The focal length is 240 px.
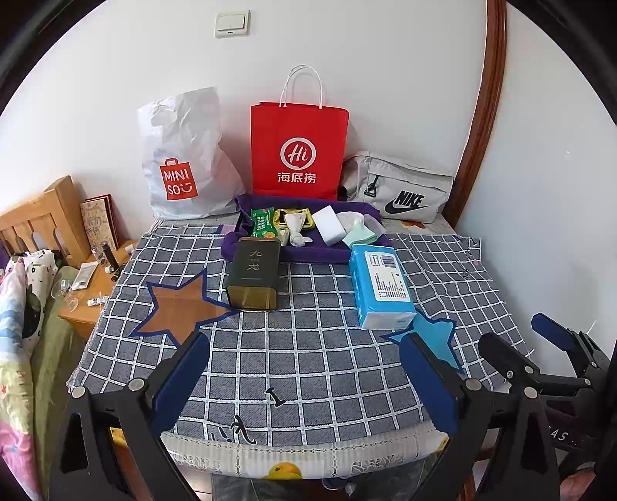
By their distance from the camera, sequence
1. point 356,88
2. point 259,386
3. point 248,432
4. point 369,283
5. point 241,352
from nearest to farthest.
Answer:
point 248,432, point 259,386, point 241,352, point 369,283, point 356,88

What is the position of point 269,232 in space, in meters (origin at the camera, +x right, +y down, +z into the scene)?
(-0.072, -0.073, 0.476)

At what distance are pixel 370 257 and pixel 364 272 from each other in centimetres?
4.1

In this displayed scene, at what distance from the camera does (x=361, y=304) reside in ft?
1.228

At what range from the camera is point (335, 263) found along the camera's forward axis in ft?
1.592

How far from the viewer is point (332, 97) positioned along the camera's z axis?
1.716 ft

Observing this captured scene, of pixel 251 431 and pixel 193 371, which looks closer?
pixel 193 371

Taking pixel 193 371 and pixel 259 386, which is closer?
pixel 193 371

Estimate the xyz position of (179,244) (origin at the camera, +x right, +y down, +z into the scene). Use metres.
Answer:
(-0.286, -0.054, 0.485)

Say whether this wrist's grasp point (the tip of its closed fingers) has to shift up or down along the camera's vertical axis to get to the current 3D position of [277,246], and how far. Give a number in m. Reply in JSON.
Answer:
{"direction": "up", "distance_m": 0.073}

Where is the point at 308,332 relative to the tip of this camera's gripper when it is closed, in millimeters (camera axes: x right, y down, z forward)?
(6, 69, 238)

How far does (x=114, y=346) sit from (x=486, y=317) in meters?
0.735

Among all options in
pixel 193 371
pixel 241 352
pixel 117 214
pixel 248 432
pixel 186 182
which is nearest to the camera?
pixel 193 371

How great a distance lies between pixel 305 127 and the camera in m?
0.478

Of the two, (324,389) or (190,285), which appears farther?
(190,285)

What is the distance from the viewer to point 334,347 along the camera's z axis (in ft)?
1.154

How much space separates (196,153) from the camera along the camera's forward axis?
41.5 cm

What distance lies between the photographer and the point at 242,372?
306 millimetres

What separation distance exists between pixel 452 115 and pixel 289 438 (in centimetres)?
93.1

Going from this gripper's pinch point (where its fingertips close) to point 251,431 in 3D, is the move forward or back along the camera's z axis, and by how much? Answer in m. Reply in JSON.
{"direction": "forward", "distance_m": 0.114}

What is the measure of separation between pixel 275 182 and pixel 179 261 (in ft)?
1.005

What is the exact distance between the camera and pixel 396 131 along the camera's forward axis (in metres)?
0.598

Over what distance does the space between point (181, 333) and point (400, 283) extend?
37.3 centimetres

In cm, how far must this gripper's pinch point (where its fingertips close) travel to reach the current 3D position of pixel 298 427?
21.3

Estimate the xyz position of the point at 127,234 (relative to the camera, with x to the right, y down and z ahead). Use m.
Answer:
(-0.699, -0.132, 0.738)

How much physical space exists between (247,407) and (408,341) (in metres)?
0.258

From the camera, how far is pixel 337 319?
1.279 ft
